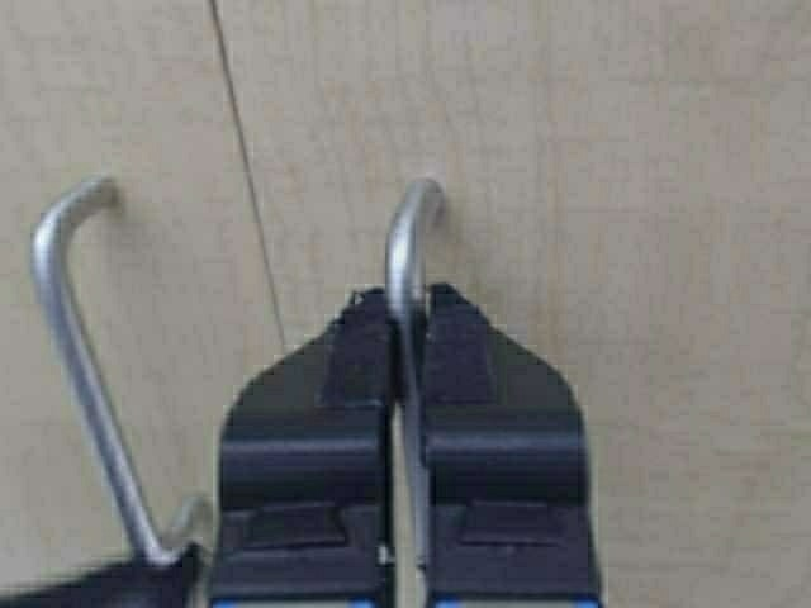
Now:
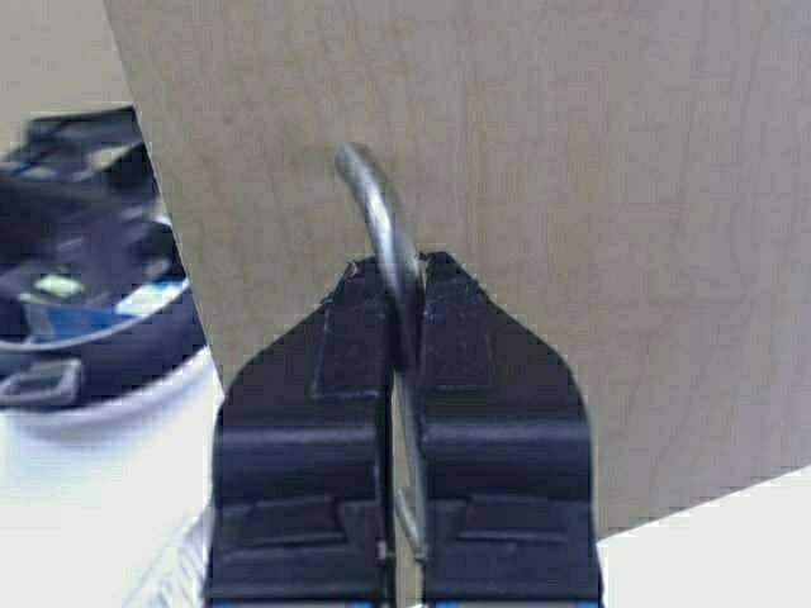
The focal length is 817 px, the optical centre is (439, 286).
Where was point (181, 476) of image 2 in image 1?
out of view
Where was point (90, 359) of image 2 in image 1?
out of view
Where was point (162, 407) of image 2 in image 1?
out of view
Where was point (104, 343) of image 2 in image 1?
out of view
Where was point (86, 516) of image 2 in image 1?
out of view
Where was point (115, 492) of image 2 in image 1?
out of view
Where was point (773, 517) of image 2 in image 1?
out of view
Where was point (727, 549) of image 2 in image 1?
out of view
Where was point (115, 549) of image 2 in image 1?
out of view
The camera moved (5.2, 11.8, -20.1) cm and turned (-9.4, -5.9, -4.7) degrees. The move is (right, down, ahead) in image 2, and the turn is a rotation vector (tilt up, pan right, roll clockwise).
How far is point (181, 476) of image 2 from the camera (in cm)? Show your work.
In image 1: out of view, so can't triangulate
Depth ≈ 65.3 cm
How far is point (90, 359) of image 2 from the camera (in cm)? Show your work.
In image 1: out of view, so can't triangulate
Depth ≈ 66.1 cm
